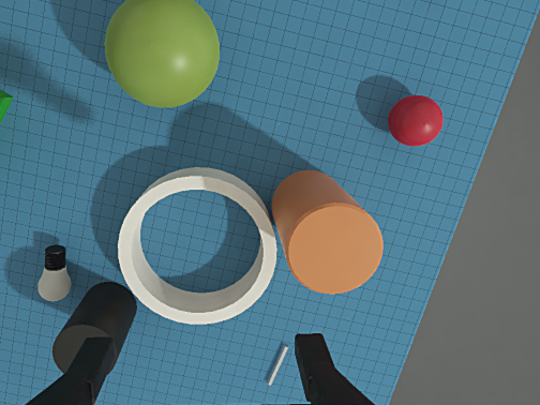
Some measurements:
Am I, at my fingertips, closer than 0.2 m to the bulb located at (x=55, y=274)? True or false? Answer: true
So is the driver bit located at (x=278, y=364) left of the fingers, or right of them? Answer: right
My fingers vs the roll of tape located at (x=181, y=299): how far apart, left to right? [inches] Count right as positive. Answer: -0.8
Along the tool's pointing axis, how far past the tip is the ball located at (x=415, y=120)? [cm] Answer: 9.2
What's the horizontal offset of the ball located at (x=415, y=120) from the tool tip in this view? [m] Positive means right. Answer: +0.106
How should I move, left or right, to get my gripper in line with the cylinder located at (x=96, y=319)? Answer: left
